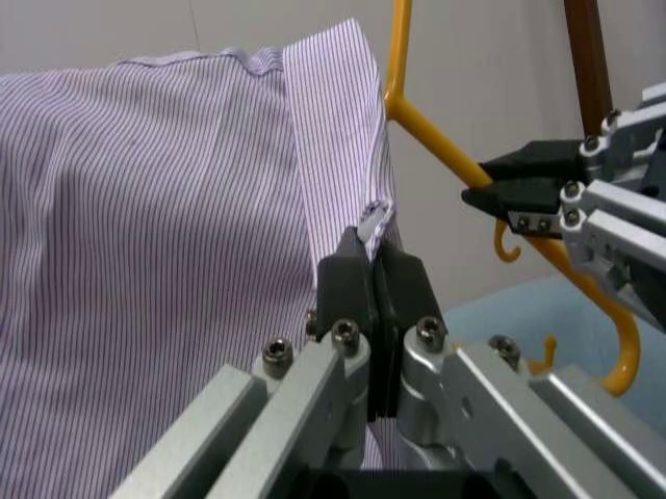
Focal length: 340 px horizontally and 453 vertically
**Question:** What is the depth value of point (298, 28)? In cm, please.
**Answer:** 61.1 centimeters

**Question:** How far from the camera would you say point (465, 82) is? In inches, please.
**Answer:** 26.5 inches

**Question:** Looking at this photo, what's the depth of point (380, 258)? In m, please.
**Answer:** 0.135 meters

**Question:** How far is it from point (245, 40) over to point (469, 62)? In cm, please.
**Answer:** 43.9 centimeters

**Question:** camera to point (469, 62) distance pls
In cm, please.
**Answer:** 67.4 centimeters

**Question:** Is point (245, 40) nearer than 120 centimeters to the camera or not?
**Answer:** Yes

